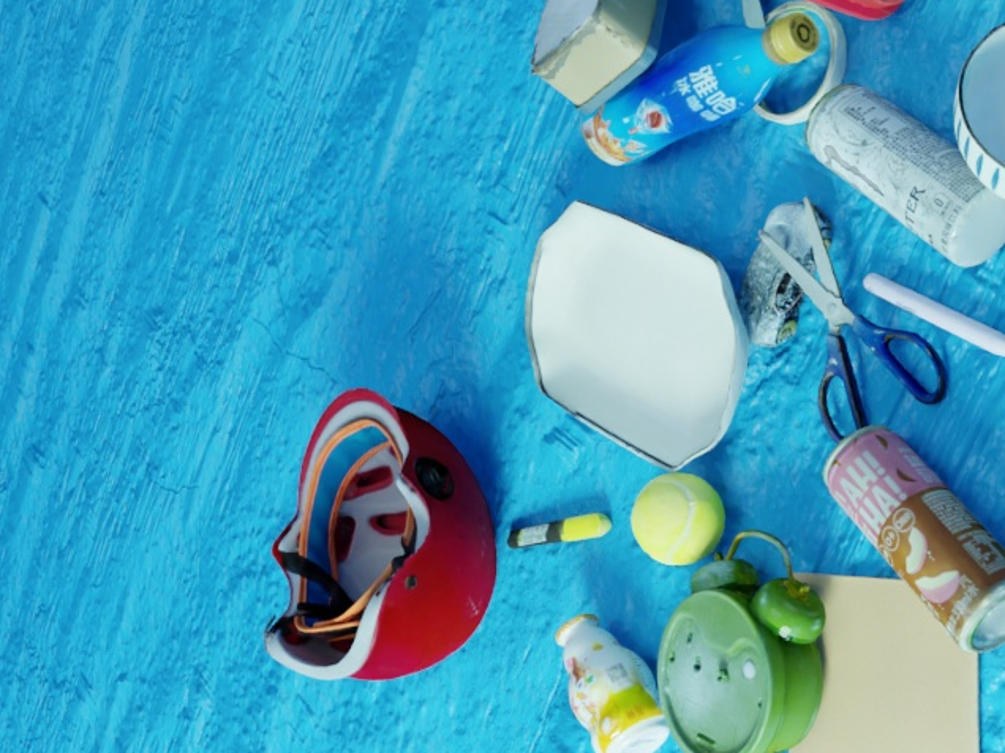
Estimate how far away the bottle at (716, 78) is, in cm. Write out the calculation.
Opposite edges: (584, 141), (818, 24)
True size parallel to the image plane ≈ 18.6 cm
Apparent size = √((818 - 584)² + (141 - 24)²) = 262 px
Focal length ≈ 1450 px
Depth = focal length × true size / apparent size = 1450 × 18.6 / 262 = 102.9 cm
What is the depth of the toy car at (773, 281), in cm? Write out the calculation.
Opposite edges: (807, 199), (751, 343)
True size parallel to the image plane ≈ 10.7 cm
Apparent size = √((807 - 751)² + (343 - 199)²) = 155 px
Depth = focal length × true size / apparent size = 1450 × 10.7 / 155 = 100.1 cm
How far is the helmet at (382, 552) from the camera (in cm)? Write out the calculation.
Opposite edges: (369, 390), (371, 681)
True size parallel to the image plane ≈ 24.1 cm
Apparent size = √((371 - 369)² + (681 - 390)²) = 291 px
Depth = focal length × true size / apparent size = 1450 × 24.1 / 291 = 120.1 cm
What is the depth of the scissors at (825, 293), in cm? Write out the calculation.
Opposite edges: (805, 198), (925, 404)
True size parallel to the image plane ≈ 15.5 cm
Apparent size = √((925 - 805)² + (404 - 198)²) = 238 px
Depth = focal length × true size / apparent size = 1450 × 15.5 / 238 = 94.4 cm
